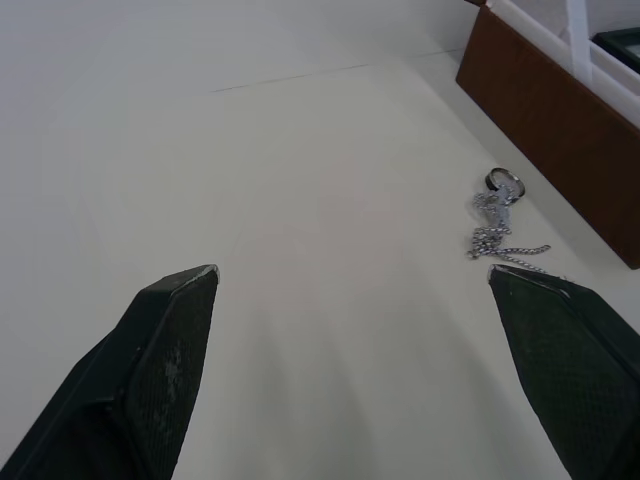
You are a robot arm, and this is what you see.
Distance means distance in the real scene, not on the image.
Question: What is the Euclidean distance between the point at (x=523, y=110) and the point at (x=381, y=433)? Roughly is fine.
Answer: Just about 20 centimeters.

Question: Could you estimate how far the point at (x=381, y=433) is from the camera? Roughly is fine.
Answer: 14 centimeters or so.

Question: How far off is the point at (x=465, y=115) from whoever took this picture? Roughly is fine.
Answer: Roughly 26 centimeters from the viewpoint.

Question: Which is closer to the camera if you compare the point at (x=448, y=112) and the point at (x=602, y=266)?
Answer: The point at (x=602, y=266) sits closer.

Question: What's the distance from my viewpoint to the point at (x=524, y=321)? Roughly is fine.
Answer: Close to 9 centimeters.

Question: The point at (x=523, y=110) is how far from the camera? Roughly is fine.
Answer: I'd estimate 23 centimeters.

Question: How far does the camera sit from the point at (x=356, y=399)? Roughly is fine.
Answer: About 15 centimeters from the camera.

